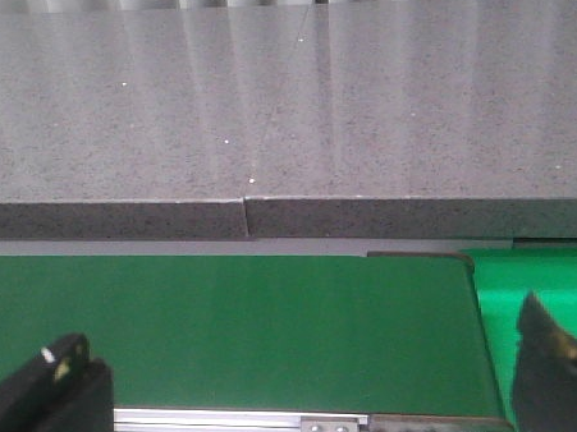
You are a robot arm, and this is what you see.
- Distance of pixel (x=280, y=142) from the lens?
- Relative to the camera, pixel (x=280, y=142) sits at a depth of 61.6 centimeters.
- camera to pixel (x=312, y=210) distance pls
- Pixel (x=312, y=210) has a depth from the camera of 52.8 centimeters.
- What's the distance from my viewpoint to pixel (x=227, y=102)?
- The camera sees pixel (x=227, y=102) at a depth of 71.3 centimeters.
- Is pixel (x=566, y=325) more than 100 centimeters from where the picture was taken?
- No
